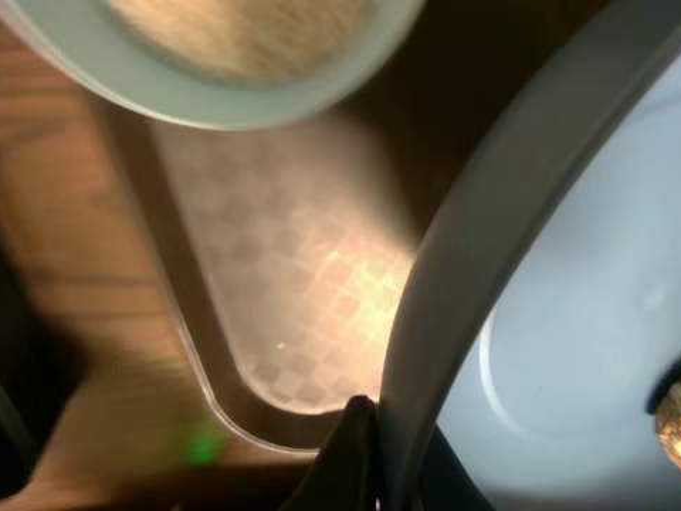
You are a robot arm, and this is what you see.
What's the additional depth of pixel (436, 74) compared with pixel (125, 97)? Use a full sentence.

Along the optical axis, pixel (436, 74) is offset behind pixel (125, 97) by 3.2 centimetres.

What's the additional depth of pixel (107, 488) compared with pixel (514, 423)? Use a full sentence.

Along the optical axis, pixel (107, 488) is offset behind pixel (514, 423) by 13.1 centimetres.

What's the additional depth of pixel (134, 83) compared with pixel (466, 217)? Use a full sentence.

Along the optical axis, pixel (134, 83) is offset behind pixel (466, 217) by 7.1 centimetres.

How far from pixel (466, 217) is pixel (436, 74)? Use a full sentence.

The direct distance between pixel (436, 74) and pixel (466, 217) works out to 11.8 centimetres.

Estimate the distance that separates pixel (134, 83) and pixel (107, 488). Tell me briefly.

Straight-line distance, pixel (134, 83) to pixel (107, 488): 21.3 centimetres.

